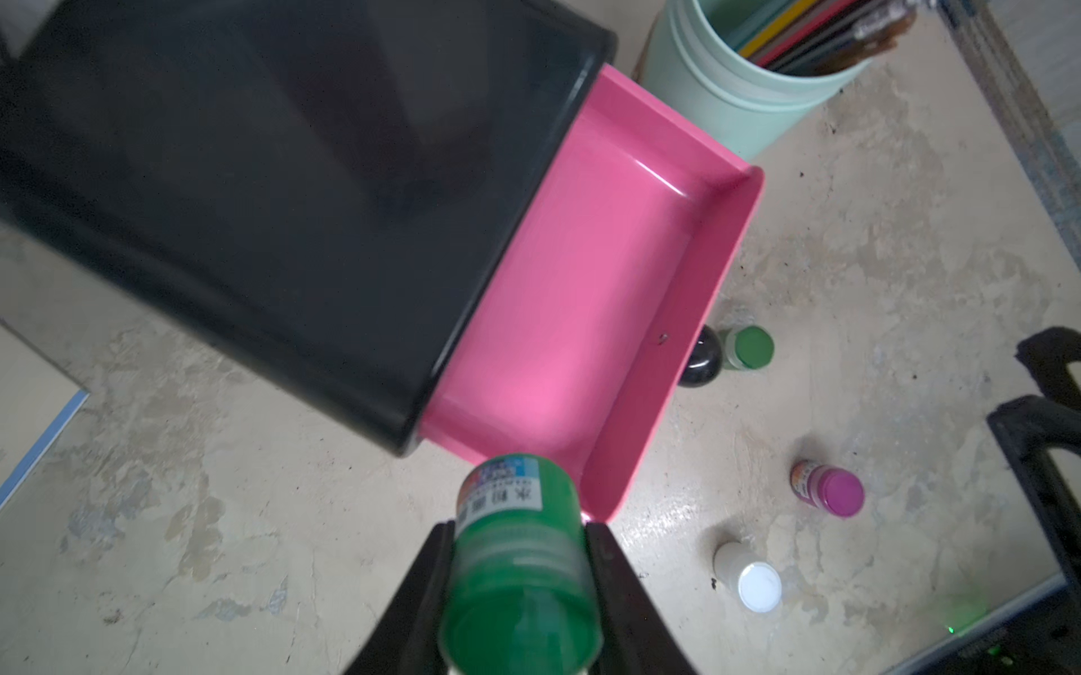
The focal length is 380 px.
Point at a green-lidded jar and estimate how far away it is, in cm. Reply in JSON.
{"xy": [519, 624], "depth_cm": 6.8}
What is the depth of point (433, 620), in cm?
6.9
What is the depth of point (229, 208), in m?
0.134
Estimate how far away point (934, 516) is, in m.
0.319
